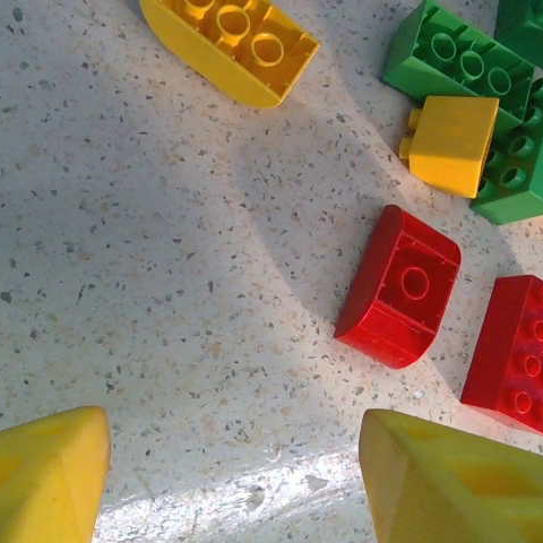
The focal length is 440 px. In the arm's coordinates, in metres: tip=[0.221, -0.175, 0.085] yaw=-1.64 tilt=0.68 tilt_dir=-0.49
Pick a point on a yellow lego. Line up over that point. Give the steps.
Yellow lego: pixel (243, 44)
Spot straight below the gripper: (171, 389)
Gap right in the image ≈ 0.021 m
Gap up in the image ≈ 0.129 m
Image right, in the arm's axes = (cos(yaw), sin(yaw)) = (cos(-1.64), sin(-1.64)) = (-0.069, -0.998)
Image up, in the arm's axes = (-sin(yaw), cos(yaw)) = (0.998, -0.069)
Move = gap right × image right + gap up × image up = 0.021 × (-0.069, -0.998) + 0.129 × (0.998, -0.069) = (0.127, -0.030) m
Target = tip + move = (0.221, -0.175) + (0.127, -0.030) = (0.348, -0.205) m
Length of the move = √(0.127² + (-0.030)²) = 0.130 m
Lined up already (within 0.02 m)? 0.130 ≥ 0.02, so no
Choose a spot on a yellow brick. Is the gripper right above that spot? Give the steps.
Yellow brick: pixel (447, 149)
Spot straight below the gripper: (171, 389)
Gap right in the image ≈ 0.110 m
Gap up in the image ≈ 0.097 m
Image right, in the arm's axes = (cos(yaw), sin(yaw)) = (cos(-1.64), sin(-1.64)) = (-0.069, -0.998)
Image up, in the arm's axes = (-sin(yaw), cos(yaw)) = (0.998, -0.069)
Move = gap right × image right + gap up × image up = 0.110 × (-0.069, -0.998) + 0.097 × (0.998, -0.069) = (0.089, -0.116) m
Target = tip + move = (0.221, -0.175) + (0.089, -0.116) = (0.310, -0.291) m
Length of the move = √(0.089² + (-0.116)²) = 0.146 m
Lined up (within 0.02 m)? 0.146 ≥ 0.02, so no
